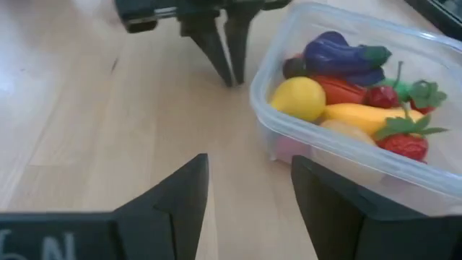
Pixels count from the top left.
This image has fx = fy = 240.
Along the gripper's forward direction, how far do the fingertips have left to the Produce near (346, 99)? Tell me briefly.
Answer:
11.9 cm forward.
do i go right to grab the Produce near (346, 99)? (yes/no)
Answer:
Yes.
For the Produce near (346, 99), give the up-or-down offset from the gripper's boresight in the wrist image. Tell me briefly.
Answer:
0.5 cm up relative to the gripper axis.
